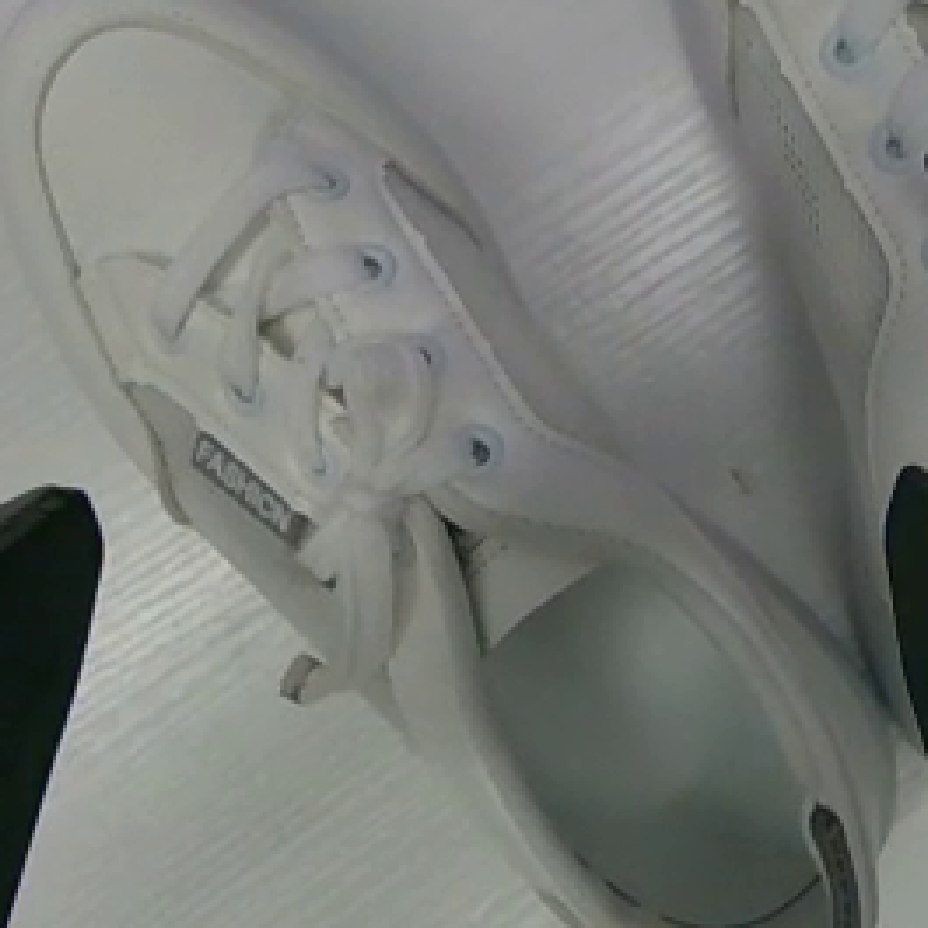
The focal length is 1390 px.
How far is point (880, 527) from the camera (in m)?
0.238
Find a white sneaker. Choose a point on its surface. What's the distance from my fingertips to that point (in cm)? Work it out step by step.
Where the fingertips would meet: pixel (487, 511), depth ≈ 14.9 cm
White sneaker: pixel (274, 288), depth ≈ 24.0 cm
Ahead = object depth - fingertip depth = 24.0 - 14.9 = 9.1 cm
Right of the fingertips ≈ -4.0 cm
Down from the fingertips ≈ -2.7 cm
Distance = √(ahead² + right² + down²) = √(9.1² + (-4.0)² + (-2.7)²) = 10.3 cm
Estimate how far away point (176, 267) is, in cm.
24.5
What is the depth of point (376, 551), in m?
0.218
